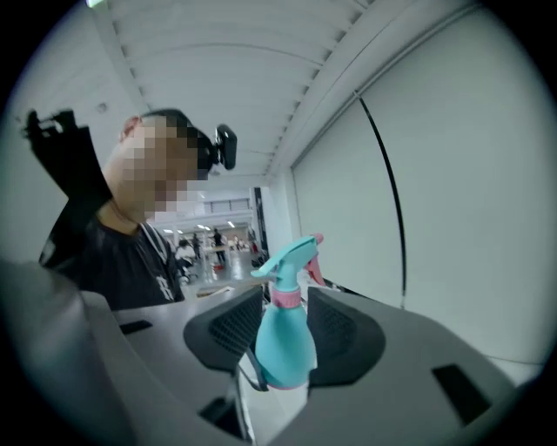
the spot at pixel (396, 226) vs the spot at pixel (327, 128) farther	The spot at pixel (327, 128).
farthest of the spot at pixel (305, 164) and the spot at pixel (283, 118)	The spot at pixel (305, 164).
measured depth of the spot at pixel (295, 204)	8.3 feet.
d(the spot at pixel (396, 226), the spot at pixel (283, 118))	6.4 feet.
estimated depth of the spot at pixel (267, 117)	5.1 feet.
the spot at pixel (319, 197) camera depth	6.0 feet.
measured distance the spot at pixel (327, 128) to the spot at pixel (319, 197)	3.1 feet.
